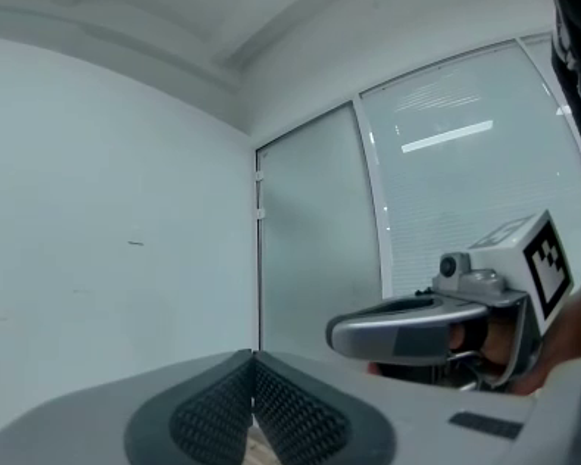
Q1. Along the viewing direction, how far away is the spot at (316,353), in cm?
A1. around 136.8 centimetres

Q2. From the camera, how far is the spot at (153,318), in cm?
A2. around 106.5 centimetres

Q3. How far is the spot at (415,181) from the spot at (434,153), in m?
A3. around 0.196 metres

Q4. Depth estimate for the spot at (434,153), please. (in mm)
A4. around 1149 millimetres

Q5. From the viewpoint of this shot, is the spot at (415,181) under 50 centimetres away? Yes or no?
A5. no

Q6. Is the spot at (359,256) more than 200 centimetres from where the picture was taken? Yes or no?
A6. no

